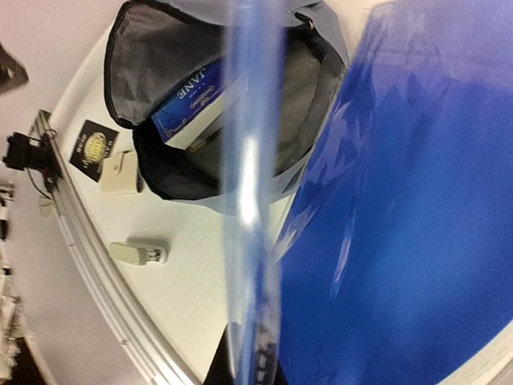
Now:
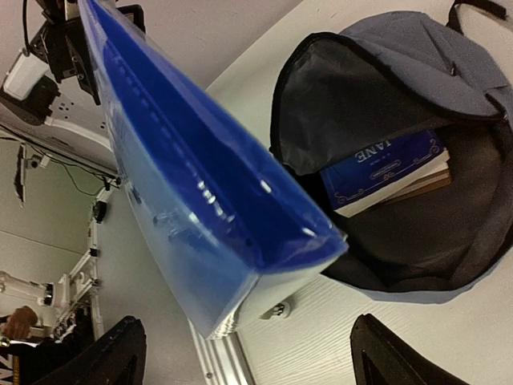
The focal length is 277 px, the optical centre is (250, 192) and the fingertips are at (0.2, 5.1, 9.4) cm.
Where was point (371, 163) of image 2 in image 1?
[190, 95]
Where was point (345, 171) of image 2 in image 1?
[171, 109]
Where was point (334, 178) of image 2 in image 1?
[163, 118]
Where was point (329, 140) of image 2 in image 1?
[149, 86]
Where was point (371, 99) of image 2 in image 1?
[178, 41]
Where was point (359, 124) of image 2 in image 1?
[171, 65]
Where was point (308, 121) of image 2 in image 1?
[132, 75]
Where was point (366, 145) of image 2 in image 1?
[179, 81]
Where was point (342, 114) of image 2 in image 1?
[157, 61]
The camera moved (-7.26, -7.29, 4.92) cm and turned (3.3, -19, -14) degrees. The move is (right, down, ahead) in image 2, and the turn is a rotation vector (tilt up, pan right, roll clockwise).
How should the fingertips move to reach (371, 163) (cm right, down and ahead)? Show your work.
Same point in image 1: (190, 95)
Lens distortion: too large to triangulate
Estimated depth ≈ 29.5 cm
Right of the camera ≈ 13.8 cm
Down from the camera ≈ -3.4 cm
From the fingertips = (right, down, depth) - fingertips = (13.8, -3.4, 29.5) - (0.2, 5.1, 9.4) = (13.6, -8.5, 20.1) cm
Between the fingers? no
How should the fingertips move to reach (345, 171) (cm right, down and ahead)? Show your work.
Same point in image 1: (171, 109)
Lens distortion: too large to triangulate
Estimated depth ≈ 31.4 cm
Right of the camera ≈ 11.3 cm
Down from the camera ≈ -2.6 cm
From the fingertips = (right, down, depth) - fingertips = (11.3, -2.6, 31.4) - (0.2, 5.1, 9.4) = (11.1, -7.7, 22.0) cm
Between the fingers? no
